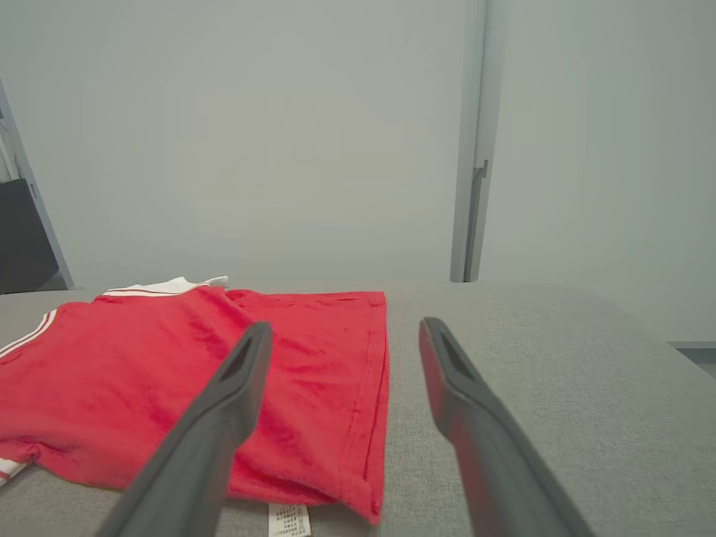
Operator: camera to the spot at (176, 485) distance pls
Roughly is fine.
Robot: 55 millimeters
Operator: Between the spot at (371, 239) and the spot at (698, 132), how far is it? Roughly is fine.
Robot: 665 millimeters
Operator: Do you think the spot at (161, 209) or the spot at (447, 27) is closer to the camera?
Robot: the spot at (447, 27)
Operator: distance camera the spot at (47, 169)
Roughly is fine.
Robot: 823 millimeters
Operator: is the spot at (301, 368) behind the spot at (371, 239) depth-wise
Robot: no
